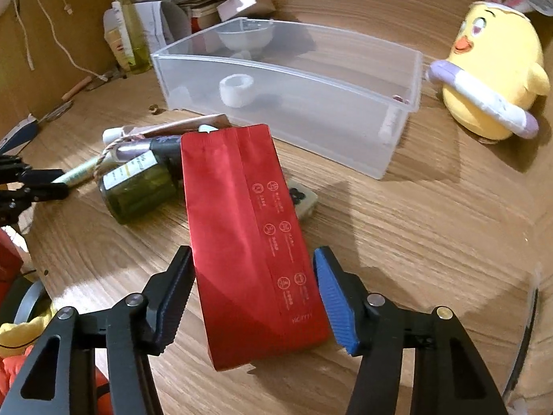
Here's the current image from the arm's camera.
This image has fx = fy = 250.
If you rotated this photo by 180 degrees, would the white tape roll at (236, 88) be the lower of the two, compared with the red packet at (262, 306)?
yes
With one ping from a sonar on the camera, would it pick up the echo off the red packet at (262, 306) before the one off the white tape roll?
yes
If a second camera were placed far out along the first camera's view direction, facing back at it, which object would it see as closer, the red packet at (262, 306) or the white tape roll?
the white tape roll
